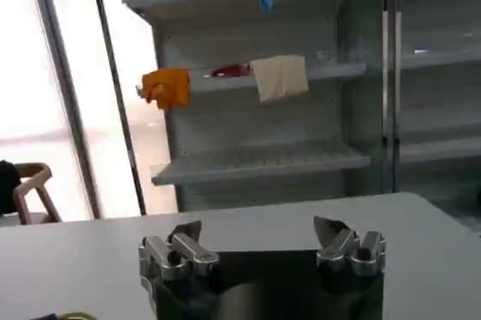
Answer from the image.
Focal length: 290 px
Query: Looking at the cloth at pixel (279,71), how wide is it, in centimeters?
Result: 19 centimeters
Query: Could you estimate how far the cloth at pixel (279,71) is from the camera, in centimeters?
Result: 109 centimeters
